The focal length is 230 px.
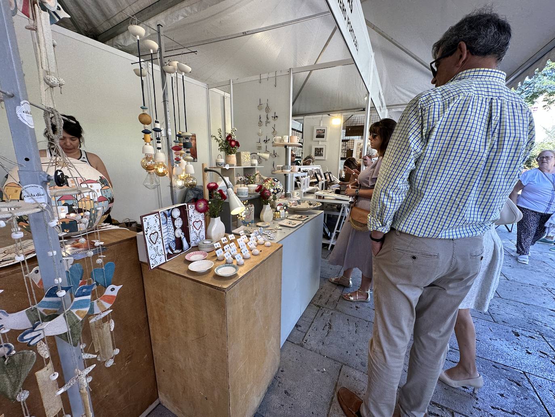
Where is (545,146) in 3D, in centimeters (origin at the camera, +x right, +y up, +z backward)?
(962, 223, -816)

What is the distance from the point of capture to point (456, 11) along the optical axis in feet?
9.31

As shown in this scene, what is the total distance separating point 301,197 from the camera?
3.12 m

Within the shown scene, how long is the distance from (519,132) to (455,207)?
0.34m

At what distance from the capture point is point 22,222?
70 centimetres

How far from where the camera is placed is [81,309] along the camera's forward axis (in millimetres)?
478

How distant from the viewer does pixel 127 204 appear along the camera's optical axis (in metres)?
2.81

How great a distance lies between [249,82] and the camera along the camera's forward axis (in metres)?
3.68

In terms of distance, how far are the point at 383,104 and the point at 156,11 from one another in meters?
5.33

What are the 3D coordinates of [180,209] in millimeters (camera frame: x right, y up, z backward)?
(-467, -6, -1092)

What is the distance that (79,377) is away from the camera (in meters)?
0.49

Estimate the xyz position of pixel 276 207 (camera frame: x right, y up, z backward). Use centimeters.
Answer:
(-1, 1, -202)

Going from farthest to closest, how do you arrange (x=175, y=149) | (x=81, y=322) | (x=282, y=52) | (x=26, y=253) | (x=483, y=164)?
(x=282, y=52) → (x=175, y=149) → (x=483, y=164) → (x=26, y=253) → (x=81, y=322)

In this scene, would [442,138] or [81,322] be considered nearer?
[81,322]

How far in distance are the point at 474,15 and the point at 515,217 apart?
1005 millimetres

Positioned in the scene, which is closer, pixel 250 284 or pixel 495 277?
pixel 250 284

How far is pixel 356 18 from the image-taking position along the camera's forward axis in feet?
6.00

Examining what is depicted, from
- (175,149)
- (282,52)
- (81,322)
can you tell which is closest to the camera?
(81,322)

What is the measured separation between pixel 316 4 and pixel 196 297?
9.83 feet

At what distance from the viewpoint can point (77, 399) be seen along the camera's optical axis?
532mm

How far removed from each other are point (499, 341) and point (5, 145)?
4267 millimetres

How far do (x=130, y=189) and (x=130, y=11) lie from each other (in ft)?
6.25
